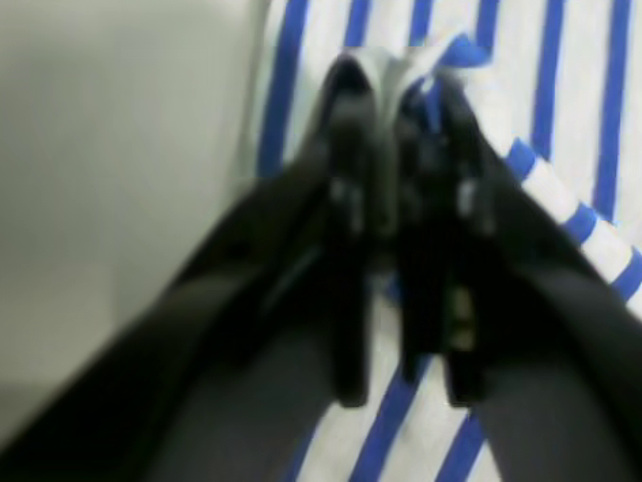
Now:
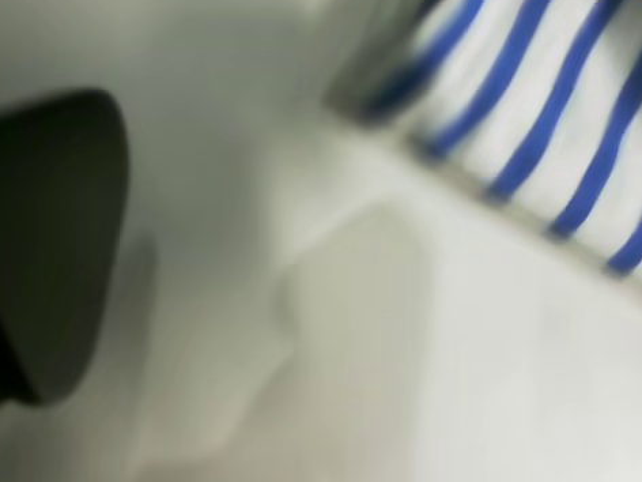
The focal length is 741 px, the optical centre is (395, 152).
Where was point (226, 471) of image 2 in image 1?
out of view
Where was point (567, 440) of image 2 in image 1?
out of view
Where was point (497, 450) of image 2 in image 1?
out of view
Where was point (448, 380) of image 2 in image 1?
out of view
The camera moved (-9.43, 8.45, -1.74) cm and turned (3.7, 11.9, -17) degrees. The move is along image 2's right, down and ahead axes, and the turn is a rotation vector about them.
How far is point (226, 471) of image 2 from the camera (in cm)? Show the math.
In image 1: out of view, so can't triangulate
Depth by eye ≈ 14.4 cm
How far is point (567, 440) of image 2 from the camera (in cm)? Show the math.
In image 1: out of view, so can't triangulate
Depth by eye ≈ 16.1 cm
